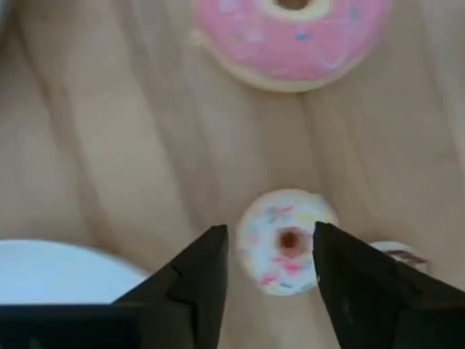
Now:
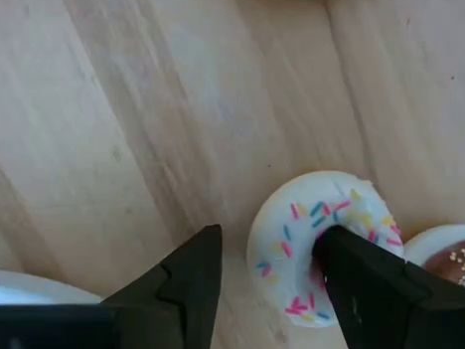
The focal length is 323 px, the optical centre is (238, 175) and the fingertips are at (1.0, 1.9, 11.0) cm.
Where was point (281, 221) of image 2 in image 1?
[259, 218]
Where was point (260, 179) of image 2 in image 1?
[249, 192]
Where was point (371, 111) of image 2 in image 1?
[327, 155]
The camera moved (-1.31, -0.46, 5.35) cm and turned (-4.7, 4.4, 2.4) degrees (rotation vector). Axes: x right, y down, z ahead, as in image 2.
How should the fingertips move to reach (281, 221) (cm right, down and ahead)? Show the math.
Same point in image 1: (259, 218)
Lens distortion: small
Corrected for the turn = (259, 218) rotated by (4.7, -4.4, -2.4) degrees = (235, 191)
Shift in x = 235 - 281 = -46 px
Pixels from centre = 235 - 238 = -3 px
Depth = (focal length · move right - pixels from centre · move ahead) / shift = (323 · (-1.31) - (-3) · 5.35) / (-46) = (-423.13 - (-16.05)) / (-46) = -407.08 / (-46) = 8.8 cm
Right of the camera = (x - centre x) · depth / focal length = (281 - 238) · 8.8 / 323 = 1.2 cm
Down from the camera = (y - centre y) · depth / focal length = (221 - 175) · 8.8 / 323 = 1.3 cm
Offset = (right, down, depth) - fingertips = (1.2, 1.3, 8.8) - (1.0, 1.9, 11.0) = (0.2, -0.6, -2.2) cm
Between the fingers? maybe
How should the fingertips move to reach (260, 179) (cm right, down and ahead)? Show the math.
Same point in image 1: (249, 192)
Lens distortion: small
Corrected for the turn = (249, 192) rotated by (4.7, -4.4, -2.4) degrees = (224, 166)
Shift in x = 224 - 260 = -36 px
Pixels from centre = 224 - 238 = -14 px
Depth = (focal length · move right - pixels from centre · move ahead) / shift = (323 · (-1.31) - (-14) · 5.35) / (-36) = (-423.13 - (-74.9)) / (-36) = -348.23 / (-36) = 9.7 cm
Right of the camera = (x - centre x) · depth / focal length = (260 - 238) · 9.7 / 323 = 0.7 cm
Down from the camera = (y - centre y) · depth / focal length = (179 - 175) · 9.7 / 323 = 0.1 cm
Offset = (right, down, depth) - fingertips = (0.7, 0.1, 9.7) - (1.0, 1.9, 11.0) = (-0.3, -1.8, -1.3) cm
Between the fingers? no
